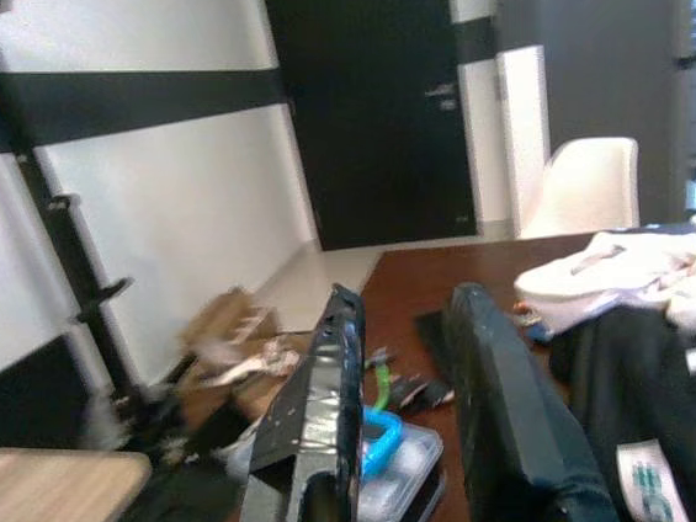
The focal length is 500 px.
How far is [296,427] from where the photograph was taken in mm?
68

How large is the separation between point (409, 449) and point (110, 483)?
0.856 ft

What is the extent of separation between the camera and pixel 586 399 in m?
0.338

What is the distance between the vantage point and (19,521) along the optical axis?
1.311 ft

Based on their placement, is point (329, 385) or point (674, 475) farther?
point (674, 475)

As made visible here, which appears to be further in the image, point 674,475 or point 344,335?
point 674,475

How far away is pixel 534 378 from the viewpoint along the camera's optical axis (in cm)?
7.3

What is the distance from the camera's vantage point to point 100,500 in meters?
0.403

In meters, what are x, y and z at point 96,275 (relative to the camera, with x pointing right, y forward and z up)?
(-0.630, 1.252, -0.035)

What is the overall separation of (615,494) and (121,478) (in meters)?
0.373

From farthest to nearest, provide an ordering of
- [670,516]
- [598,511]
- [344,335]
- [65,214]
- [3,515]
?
1. [65,214]
2. [3,515]
3. [670,516]
4. [344,335]
5. [598,511]

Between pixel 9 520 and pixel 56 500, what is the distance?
0.112ft

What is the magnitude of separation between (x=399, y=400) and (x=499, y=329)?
1.301 ft

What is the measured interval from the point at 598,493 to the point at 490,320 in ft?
0.099

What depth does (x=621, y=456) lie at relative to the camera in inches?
11.55

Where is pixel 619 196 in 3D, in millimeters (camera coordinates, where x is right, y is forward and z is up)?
(696, 1273, 166)

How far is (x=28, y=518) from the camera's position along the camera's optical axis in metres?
0.400

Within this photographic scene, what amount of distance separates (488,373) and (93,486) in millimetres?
450

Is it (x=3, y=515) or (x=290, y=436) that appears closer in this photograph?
(x=290, y=436)

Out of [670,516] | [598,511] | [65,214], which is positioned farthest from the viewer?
[65,214]

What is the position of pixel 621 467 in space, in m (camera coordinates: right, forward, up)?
(0.160, 0.291, -0.121)

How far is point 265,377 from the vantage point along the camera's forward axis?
144.8cm

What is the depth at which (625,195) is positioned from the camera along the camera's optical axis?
49.66 inches
